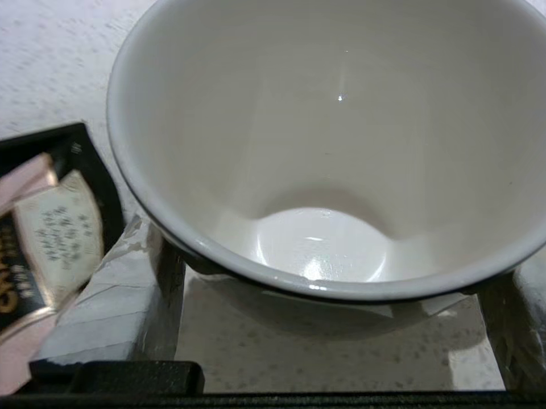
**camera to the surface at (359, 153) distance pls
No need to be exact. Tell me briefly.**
The distance from the camera to the surface at (359, 153) is 0.14 m.

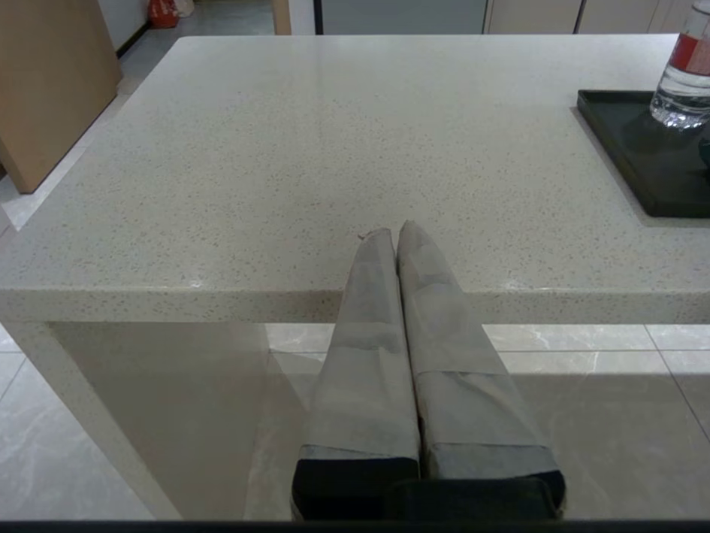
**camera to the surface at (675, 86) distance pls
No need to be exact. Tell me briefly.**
The distance from the camera to the surface at (675, 86) is 0.54 m.

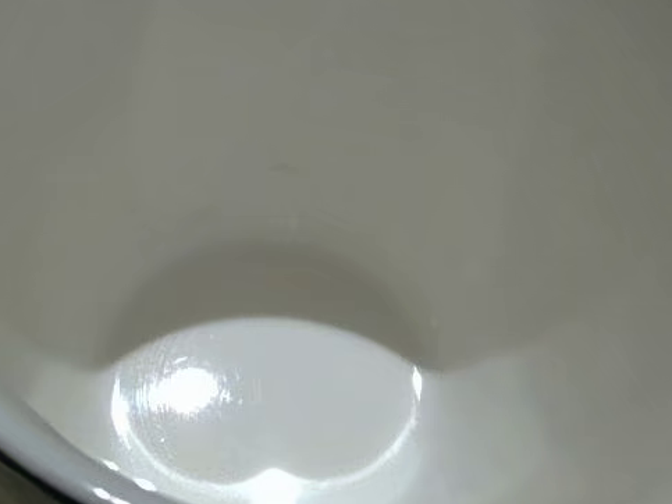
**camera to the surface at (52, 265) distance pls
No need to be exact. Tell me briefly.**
The distance from the camera to the surface at (52, 265) is 0.12 m.

